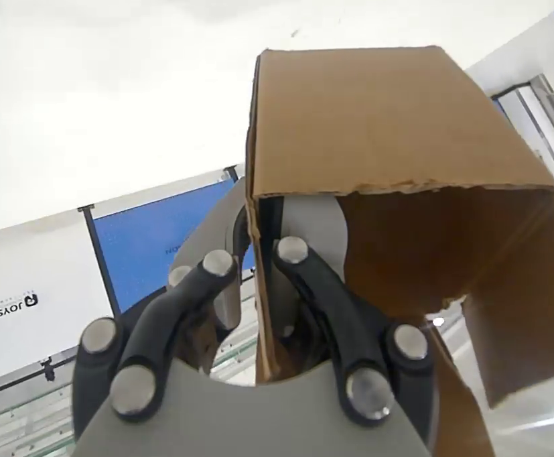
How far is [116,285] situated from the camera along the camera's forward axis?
282.1 cm

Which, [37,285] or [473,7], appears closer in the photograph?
[473,7]

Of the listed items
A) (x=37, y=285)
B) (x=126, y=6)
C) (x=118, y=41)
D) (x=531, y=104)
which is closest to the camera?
(x=126, y=6)

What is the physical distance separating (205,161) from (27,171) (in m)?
0.290

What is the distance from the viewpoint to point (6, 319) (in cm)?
232.0

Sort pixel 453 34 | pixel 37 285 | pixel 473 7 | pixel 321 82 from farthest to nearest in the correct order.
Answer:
pixel 37 285 → pixel 453 34 → pixel 473 7 → pixel 321 82

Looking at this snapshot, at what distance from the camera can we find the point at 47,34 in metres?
0.152

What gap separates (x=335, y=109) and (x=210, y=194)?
346.1cm

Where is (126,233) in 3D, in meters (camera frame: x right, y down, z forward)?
(-1.378, 0.062, 2.974)

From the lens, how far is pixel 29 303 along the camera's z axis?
242.7 centimetres

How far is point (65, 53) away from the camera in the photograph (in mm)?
173

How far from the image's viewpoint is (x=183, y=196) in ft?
10.935

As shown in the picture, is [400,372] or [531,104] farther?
[531,104]

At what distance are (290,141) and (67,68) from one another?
18.4 centimetres

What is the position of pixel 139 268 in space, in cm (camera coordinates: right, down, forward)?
(-122.7, 37.6, 295.4)

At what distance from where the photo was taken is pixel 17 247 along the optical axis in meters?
2.482

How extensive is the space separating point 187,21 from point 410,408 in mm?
225

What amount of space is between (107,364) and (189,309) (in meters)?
0.020

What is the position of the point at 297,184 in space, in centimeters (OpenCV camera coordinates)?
(0.7, -1.2, 9.0)

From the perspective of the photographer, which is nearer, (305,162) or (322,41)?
(305,162)

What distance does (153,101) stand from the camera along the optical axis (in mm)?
277

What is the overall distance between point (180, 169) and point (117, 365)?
498mm

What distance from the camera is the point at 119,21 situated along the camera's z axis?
0.166 m
